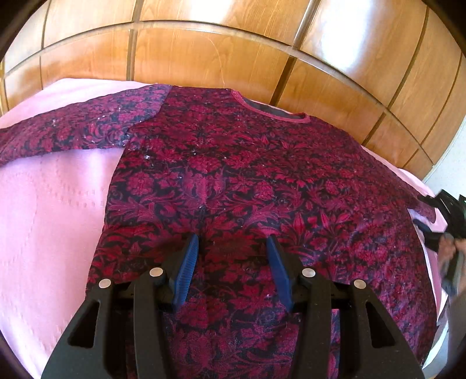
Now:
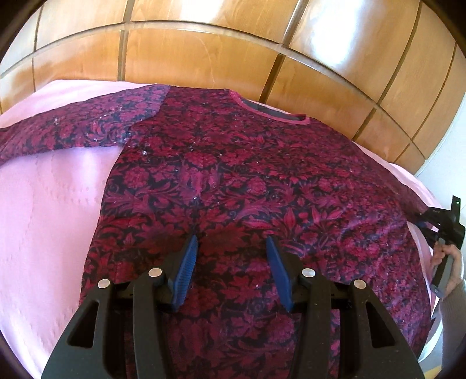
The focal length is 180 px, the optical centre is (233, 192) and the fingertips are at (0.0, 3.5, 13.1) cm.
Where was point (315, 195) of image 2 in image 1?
[322, 199]
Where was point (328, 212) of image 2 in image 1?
[336, 216]
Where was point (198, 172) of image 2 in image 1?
[202, 178]
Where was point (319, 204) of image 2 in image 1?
[327, 207]
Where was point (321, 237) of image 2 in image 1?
[331, 242]
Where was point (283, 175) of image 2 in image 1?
[290, 179]
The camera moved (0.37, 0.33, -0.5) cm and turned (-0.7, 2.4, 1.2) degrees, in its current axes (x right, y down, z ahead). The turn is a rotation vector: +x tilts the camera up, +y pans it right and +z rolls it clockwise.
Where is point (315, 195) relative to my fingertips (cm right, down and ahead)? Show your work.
Match in image 1: (322, 199)
Lens distortion: small
With the camera's turn undone = (322, 199) rotated by (0.7, -2.4, -1.2) degrees = (313, 195)
Parallax in x = 313 − 315 = -2 px, too small to triangulate
Depth ≈ 16.8 cm
Right of the camera ≈ 8.2 cm
Down from the camera ≈ 0.3 cm
From the fingertips = (right, down, depth) − fingertips = (8.2, 0.3, 16.8) − (0.0, 3.5, 13.1) = (8.2, -3.2, 3.7) cm
Would the fingertips close on that exact spot? no
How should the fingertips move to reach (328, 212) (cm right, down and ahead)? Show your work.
Match in image 1: (336, 216)
Lens distortion: too large to triangulate
Depth ≈ 15.9 cm
Right of the camera ≈ 9.3 cm
Down from the camera ≈ 2.0 cm
From the fingertips = (right, down, depth) − fingertips = (9.3, 2.0, 15.9) − (0.0, 3.5, 13.1) = (9.3, -1.5, 2.8) cm
Would the fingertips close on that exact spot? no
